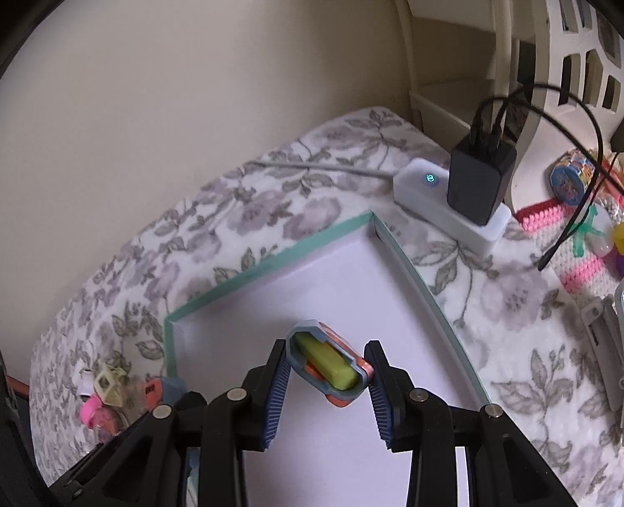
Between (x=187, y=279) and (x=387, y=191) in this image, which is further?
(x=187, y=279)

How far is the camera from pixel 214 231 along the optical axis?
306 millimetres

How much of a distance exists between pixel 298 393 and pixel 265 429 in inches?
4.89

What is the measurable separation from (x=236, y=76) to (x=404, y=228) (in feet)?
1.032

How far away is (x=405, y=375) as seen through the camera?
0.081 m

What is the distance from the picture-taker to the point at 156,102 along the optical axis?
27.6 cm

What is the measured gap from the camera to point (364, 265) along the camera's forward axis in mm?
217

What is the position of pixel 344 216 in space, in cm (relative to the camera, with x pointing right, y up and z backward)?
(3.2, 3.8, -25.6)

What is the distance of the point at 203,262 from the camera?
0.283 meters

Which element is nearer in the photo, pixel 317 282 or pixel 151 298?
pixel 317 282

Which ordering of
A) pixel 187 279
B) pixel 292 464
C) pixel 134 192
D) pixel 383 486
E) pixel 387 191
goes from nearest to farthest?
pixel 383 486
pixel 292 464
pixel 387 191
pixel 187 279
pixel 134 192

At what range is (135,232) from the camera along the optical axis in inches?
15.49

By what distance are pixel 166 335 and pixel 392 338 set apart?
0.205m

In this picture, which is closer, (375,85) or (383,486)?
(383,486)

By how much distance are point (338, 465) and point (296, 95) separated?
1.480 feet

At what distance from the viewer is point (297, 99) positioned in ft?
1.150

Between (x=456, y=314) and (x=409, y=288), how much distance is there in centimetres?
4.3

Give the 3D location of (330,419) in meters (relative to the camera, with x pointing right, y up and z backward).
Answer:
(0.012, -0.119, -0.156)

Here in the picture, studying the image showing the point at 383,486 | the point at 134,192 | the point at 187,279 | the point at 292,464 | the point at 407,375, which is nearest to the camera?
the point at 407,375

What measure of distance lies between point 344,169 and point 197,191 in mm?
236

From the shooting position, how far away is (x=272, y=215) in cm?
28.7

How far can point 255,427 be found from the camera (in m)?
0.061

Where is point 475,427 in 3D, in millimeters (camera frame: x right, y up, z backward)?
(51, -53, -53)
